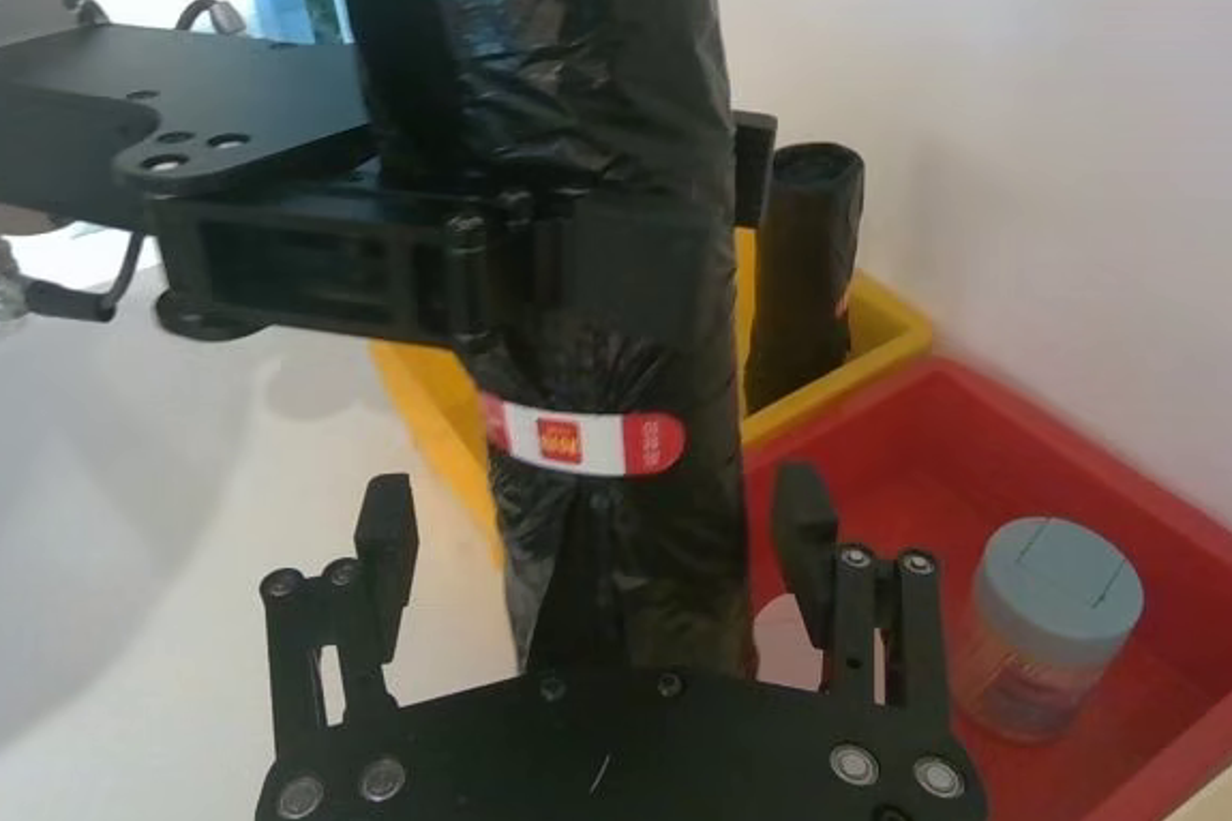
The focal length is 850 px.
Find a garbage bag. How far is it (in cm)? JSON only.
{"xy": [815, 198], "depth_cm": 35.1}
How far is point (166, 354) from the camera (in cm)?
55.9
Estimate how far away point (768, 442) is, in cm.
36.9
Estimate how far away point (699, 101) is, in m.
0.13
